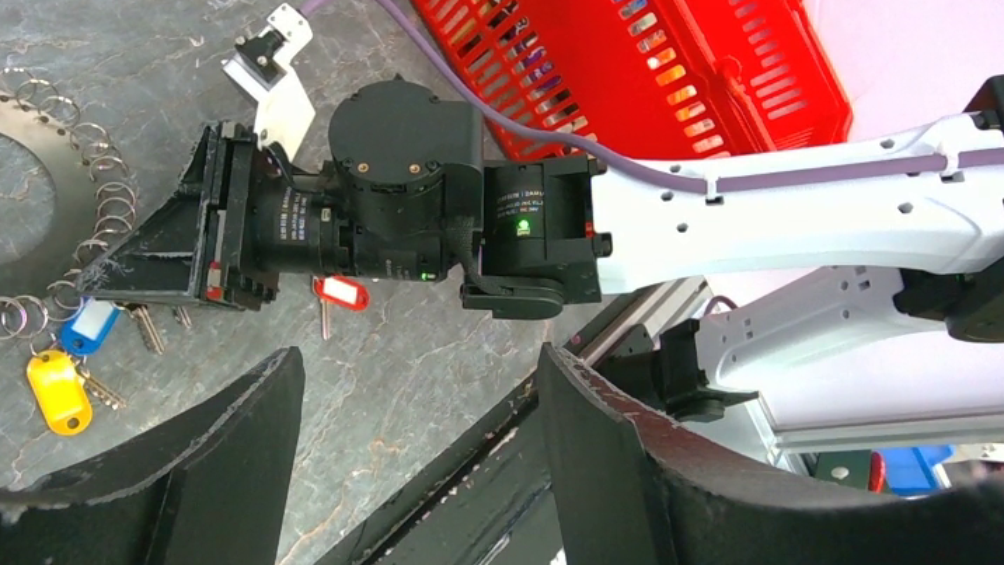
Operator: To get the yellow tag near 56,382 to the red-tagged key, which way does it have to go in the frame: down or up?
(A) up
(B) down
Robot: (A)
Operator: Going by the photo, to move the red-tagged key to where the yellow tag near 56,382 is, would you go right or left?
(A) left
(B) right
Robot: (A)
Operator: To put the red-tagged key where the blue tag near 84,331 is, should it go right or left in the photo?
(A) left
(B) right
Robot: (A)
